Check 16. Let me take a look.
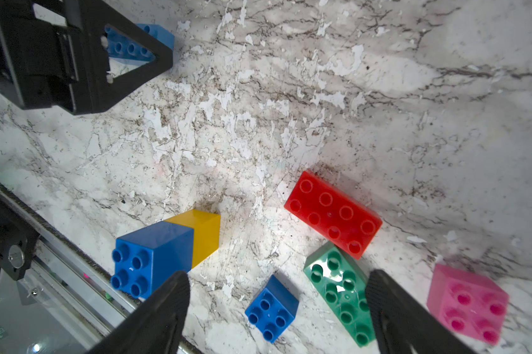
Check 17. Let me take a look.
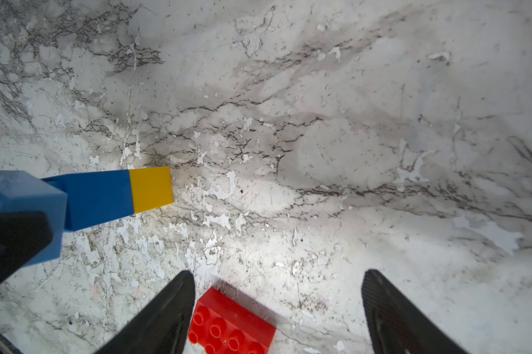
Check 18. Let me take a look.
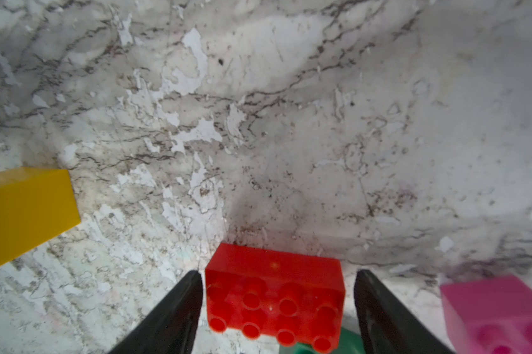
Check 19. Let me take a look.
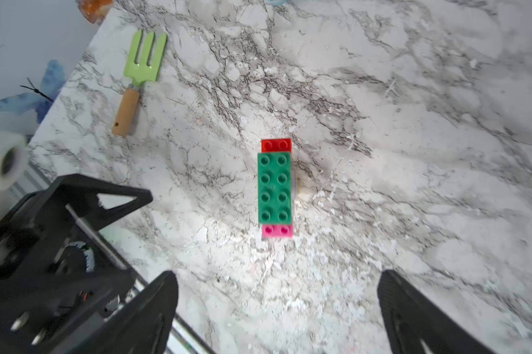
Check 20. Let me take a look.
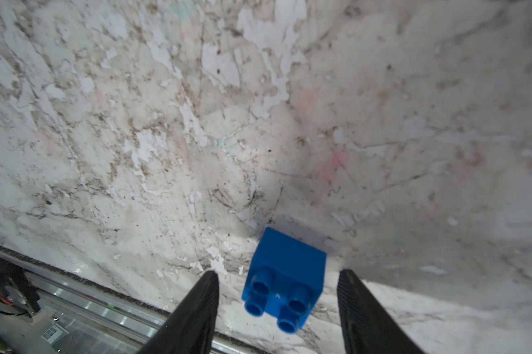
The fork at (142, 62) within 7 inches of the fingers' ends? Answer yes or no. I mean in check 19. No
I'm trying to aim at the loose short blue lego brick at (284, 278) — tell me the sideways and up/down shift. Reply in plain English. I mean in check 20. 0.2 inches to the right and 0.3 inches up in the gripper's frame.
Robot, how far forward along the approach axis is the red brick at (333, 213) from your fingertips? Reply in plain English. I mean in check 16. Around 2.4 inches forward.
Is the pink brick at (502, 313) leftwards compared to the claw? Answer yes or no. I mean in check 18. No
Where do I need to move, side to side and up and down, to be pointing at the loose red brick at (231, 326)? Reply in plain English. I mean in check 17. 1.3 inches to the left and 3.4 inches down should do it.
